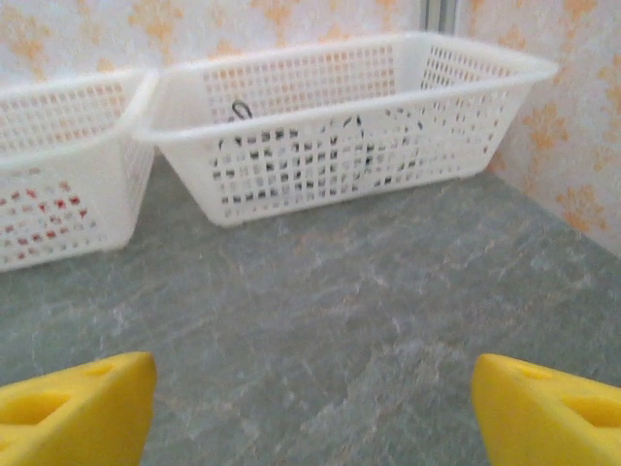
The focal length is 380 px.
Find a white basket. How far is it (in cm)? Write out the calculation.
Location: (380, 114)
Edges: (163, 151), (526, 95)
Span in the image = √((526 − 163)² + (151 − 95)²) = 367 px
Actual span ≈ 29.3 cm
Depth = focal length × actual span / span in the image = 380 × 29.3 / 367 = 30.3 cm
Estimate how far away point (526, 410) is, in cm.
7.2
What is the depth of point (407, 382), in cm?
20.7
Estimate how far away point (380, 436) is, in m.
0.184
